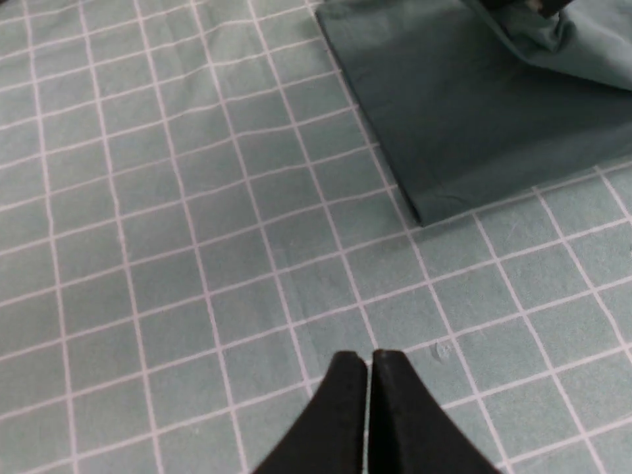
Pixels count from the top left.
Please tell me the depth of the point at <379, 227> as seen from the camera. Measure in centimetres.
around 40.8 cm
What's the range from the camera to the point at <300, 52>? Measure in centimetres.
around 49.1 cm
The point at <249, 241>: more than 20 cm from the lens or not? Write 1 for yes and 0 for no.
1
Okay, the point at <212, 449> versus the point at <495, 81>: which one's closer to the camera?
the point at <212, 449>
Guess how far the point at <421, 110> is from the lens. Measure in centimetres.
around 44.7 cm
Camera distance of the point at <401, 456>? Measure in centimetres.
around 7.7 cm
